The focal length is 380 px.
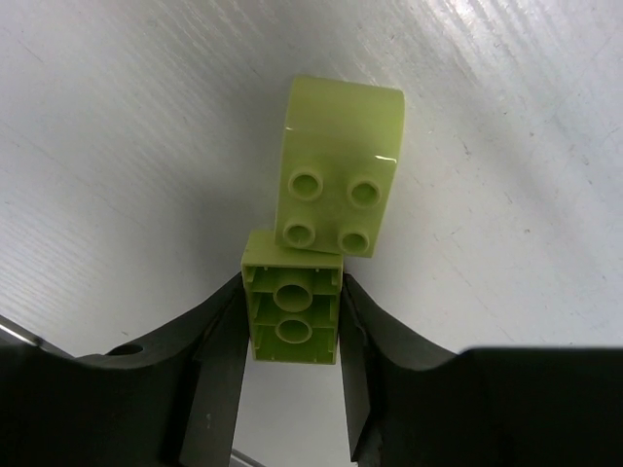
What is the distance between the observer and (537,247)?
136 millimetres

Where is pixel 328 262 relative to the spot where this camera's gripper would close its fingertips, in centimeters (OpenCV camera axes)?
(1.2, -0.9, -3.0)

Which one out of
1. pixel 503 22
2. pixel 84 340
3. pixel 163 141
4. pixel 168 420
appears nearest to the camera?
pixel 168 420

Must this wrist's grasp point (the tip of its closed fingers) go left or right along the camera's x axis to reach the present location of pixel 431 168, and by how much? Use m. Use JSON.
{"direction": "right", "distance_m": 0.045}

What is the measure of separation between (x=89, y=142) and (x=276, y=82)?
67 millimetres

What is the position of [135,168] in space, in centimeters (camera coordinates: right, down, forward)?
(-6.0, -2.4, 12.9)

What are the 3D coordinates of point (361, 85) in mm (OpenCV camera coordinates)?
(14, -44, 109)

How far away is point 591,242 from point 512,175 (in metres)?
0.042

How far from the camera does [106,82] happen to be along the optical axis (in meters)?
0.114

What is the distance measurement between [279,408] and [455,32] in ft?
0.604

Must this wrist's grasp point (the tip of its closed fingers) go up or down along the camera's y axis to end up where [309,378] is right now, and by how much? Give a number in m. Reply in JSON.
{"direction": "down", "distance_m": 0.052}

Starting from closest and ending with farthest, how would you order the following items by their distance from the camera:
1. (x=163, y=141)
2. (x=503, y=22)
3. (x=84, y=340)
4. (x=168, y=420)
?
(x=168, y=420)
(x=503, y=22)
(x=163, y=141)
(x=84, y=340)

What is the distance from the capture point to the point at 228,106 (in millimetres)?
116

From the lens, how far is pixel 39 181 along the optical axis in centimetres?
13.4

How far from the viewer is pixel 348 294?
122 mm

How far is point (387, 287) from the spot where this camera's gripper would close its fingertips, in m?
0.036

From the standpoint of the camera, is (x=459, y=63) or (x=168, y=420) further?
(x=459, y=63)

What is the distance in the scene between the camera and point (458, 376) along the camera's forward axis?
38 mm

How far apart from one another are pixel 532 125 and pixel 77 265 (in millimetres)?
174

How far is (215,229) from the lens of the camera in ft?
0.461

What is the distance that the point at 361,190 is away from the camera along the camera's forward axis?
0.349 feet

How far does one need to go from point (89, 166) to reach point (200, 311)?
70mm

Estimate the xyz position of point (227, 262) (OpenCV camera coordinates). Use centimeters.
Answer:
(-3.3, 0.9, 14.9)

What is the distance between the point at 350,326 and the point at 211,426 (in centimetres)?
4.2

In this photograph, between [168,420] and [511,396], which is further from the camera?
[168,420]

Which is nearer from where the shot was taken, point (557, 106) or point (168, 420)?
point (168, 420)

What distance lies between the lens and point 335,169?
0.338 ft
